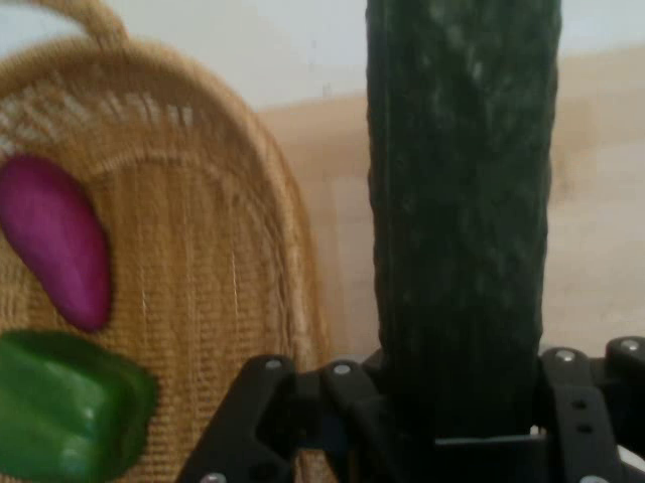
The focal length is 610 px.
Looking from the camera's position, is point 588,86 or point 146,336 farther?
point 146,336

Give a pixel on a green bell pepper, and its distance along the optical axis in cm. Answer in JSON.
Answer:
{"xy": [67, 408], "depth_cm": 28.2}

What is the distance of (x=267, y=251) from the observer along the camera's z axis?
0.32 meters

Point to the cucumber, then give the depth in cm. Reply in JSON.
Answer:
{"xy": [461, 202], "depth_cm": 11.3}

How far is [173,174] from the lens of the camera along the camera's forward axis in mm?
340

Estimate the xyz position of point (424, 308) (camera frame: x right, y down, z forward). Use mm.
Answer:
(20, 14, 122)

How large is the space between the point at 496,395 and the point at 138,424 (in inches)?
9.00

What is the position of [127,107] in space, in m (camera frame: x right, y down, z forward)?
(-0.107, -0.073, 0.336)

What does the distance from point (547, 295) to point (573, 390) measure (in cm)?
16.4

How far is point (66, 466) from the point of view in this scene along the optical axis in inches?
10.87

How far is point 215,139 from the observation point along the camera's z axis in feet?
1.07

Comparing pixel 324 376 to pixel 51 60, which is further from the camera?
pixel 51 60

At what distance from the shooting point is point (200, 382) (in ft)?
1.05

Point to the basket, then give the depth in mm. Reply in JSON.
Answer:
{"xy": [232, 302], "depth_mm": 319}

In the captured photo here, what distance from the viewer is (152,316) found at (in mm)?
334

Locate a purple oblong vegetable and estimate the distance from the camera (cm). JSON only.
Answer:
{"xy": [55, 243], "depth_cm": 31.8}

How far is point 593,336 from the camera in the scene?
0.26 metres

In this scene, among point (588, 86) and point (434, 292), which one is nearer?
point (434, 292)

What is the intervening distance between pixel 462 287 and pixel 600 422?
0.03 metres

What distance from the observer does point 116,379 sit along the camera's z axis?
11.70 inches

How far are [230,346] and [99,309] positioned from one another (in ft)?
0.24
